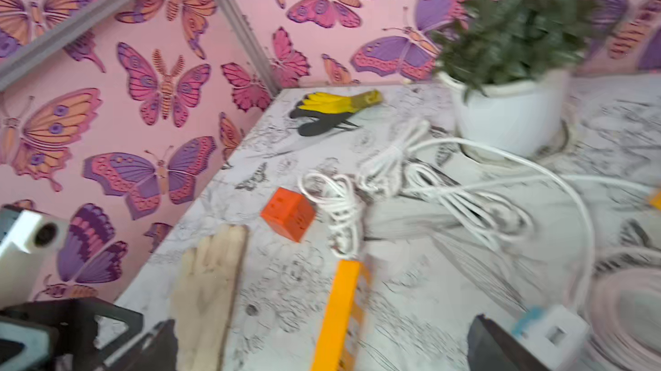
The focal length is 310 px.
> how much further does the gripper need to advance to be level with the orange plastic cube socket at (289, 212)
approx. 13.7 in
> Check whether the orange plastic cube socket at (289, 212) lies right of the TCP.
no
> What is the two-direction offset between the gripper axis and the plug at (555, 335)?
7.1 in to the right / 5.1 in down
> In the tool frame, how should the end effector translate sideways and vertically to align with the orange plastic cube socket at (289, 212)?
2.2 in to the left / 7.8 in down
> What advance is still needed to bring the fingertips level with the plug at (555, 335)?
approx. 3.8 in
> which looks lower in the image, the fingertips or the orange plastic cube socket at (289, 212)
the fingertips
